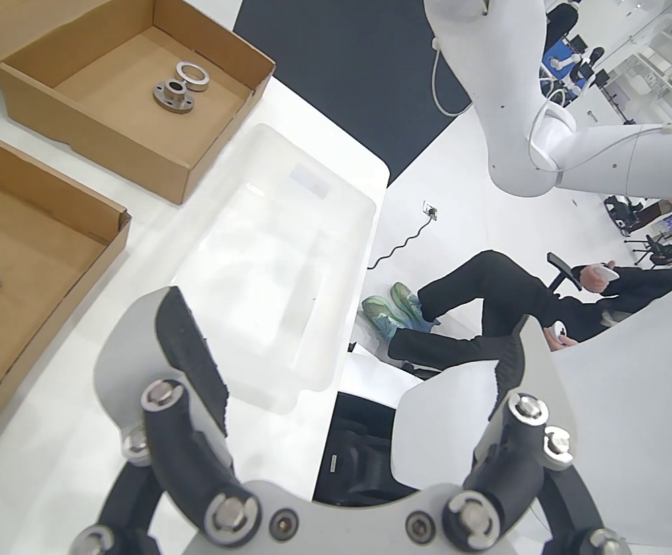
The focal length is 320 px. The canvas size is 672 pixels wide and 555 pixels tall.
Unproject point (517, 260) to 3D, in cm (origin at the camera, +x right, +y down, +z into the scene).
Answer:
(153.0, -14.2, 264.0)

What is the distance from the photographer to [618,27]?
5.097 m

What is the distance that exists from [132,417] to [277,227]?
42.7cm

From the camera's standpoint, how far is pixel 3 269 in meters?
0.295

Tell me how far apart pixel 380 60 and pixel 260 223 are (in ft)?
2.775

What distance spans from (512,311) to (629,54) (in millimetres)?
7383

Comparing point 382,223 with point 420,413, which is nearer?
point 420,413

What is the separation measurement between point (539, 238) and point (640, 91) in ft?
15.507

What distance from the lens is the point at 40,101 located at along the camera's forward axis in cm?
33.7

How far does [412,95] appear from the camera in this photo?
3.523 feet

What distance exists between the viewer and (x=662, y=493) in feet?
0.743

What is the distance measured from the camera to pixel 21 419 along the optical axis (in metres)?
0.253

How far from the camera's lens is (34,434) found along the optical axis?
0.253 metres

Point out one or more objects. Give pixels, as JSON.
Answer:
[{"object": "clear bin", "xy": [281, 259]}]

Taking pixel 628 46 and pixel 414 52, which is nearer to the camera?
pixel 414 52

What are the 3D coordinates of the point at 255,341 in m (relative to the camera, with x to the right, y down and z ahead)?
(-0.098, 0.079, 0.393)

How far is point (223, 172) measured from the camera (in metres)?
0.486

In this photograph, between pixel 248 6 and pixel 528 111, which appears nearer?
pixel 528 111
